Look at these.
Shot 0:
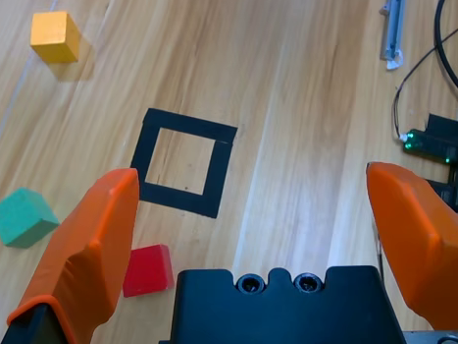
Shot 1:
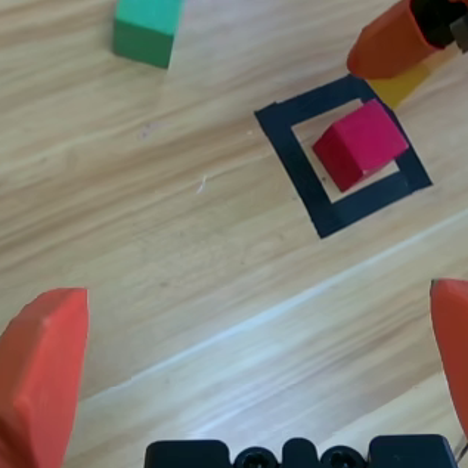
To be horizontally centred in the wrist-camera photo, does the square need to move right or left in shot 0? Right
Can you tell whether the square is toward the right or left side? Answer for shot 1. Right
